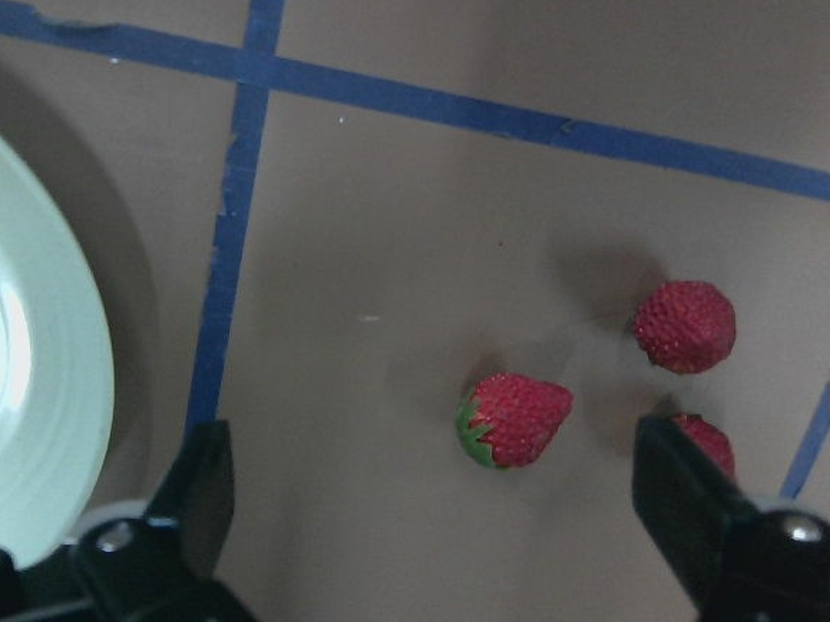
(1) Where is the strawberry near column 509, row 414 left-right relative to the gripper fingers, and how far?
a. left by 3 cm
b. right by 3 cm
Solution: b.
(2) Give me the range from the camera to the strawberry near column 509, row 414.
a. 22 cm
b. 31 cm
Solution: a.
